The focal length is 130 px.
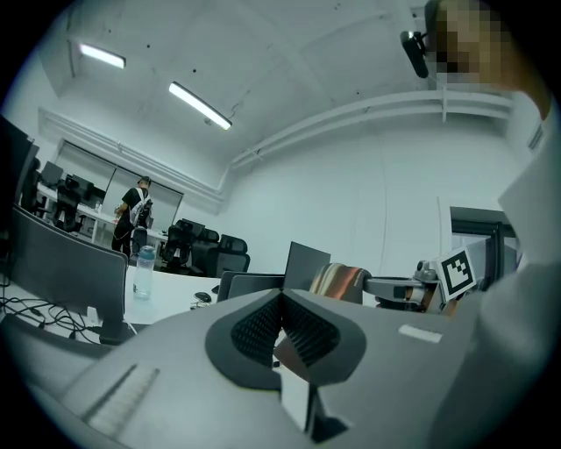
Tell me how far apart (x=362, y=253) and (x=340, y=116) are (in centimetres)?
177.2

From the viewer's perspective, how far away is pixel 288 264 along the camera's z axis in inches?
23.82

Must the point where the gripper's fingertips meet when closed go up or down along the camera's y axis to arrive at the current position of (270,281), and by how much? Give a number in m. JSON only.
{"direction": "down", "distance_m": 0.255}

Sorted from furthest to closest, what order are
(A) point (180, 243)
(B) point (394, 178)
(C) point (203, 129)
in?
(C) point (203, 129), (A) point (180, 243), (B) point (394, 178)

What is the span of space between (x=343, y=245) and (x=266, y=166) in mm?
2234

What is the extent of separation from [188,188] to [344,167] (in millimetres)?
3214

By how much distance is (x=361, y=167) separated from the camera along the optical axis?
134.3 cm

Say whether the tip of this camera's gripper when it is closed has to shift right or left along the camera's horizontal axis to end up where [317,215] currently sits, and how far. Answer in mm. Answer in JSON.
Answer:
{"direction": "right", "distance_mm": 450}

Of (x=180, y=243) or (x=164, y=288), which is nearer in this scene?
(x=164, y=288)

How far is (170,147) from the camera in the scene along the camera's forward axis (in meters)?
2.17

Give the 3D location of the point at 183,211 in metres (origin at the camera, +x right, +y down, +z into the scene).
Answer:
(-2.299, -0.287, 2.748)

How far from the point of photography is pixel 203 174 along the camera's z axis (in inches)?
111.73

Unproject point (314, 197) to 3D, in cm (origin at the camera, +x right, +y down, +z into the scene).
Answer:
(44.6, -33.8, 166.2)

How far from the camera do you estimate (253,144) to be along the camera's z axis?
9.093ft

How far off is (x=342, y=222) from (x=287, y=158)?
165.4cm

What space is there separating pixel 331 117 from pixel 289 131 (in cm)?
63.5

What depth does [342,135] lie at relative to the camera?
65.38 inches

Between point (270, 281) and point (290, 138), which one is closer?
point (270, 281)

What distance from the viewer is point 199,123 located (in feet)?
7.37

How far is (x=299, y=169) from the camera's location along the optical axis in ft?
6.60

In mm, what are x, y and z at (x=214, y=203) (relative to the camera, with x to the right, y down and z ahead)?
(-1732, -550, 3264)

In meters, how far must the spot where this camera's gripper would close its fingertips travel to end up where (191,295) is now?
0.84

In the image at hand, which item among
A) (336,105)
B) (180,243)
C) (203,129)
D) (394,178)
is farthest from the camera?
(203,129)

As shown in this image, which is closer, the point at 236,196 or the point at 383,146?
the point at 383,146

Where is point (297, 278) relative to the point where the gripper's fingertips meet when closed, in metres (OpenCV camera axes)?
(0.087, 0.239, 0.561)

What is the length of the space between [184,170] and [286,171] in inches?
91.19

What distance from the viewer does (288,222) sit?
1812mm
